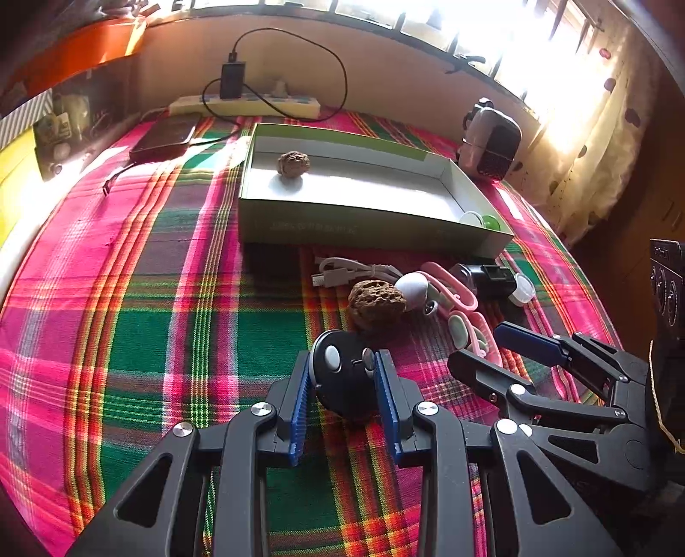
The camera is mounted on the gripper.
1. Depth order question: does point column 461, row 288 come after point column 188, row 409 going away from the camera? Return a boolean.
True
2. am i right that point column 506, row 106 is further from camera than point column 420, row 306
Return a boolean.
True
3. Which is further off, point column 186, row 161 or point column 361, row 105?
point column 361, row 105
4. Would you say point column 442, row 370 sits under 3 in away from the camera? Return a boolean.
False
